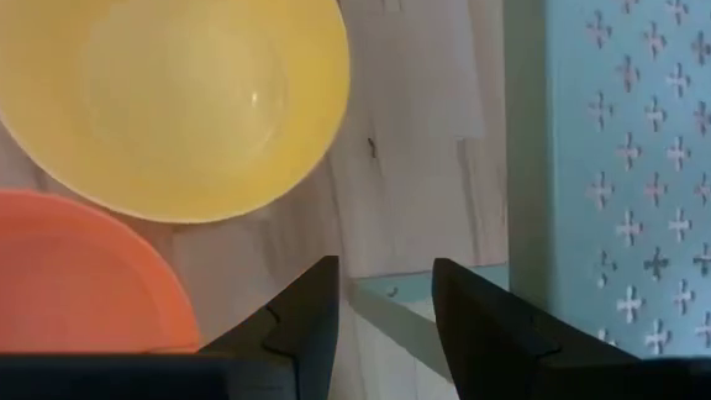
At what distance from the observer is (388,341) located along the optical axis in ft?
0.686

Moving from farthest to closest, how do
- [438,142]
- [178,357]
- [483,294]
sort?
[438,142]
[483,294]
[178,357]

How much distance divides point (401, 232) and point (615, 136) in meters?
0.139

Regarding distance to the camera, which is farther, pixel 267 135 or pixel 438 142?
pixel 438 142

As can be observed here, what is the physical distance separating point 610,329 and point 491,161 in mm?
166

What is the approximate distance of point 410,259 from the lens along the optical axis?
216mm

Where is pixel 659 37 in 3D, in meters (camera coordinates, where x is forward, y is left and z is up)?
(0.087, -0.066, 0.035)

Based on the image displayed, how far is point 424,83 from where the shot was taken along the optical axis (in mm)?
224

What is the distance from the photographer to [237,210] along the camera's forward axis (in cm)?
14.5

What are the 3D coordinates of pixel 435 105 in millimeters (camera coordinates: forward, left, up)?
(225, -44, 53)

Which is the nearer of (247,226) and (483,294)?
(483,294)

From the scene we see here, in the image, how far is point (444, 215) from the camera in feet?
0.737

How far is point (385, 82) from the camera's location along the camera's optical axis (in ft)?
0.708

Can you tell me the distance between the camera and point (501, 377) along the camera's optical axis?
0.068m

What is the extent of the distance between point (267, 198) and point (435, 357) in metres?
0.079

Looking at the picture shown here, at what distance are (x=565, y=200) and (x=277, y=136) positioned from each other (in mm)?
138

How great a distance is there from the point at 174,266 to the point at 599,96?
0.168m

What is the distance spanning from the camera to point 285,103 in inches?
7.41

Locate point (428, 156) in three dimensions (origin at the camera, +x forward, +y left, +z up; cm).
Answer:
(22.3, -4.0, 2.4)

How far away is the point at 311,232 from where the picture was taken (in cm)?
19.8

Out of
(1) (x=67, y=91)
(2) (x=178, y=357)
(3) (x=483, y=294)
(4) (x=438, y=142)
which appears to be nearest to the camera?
(2) (x=178, y=357)

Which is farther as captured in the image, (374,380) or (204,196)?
(374,380)

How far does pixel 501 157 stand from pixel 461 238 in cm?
5.6
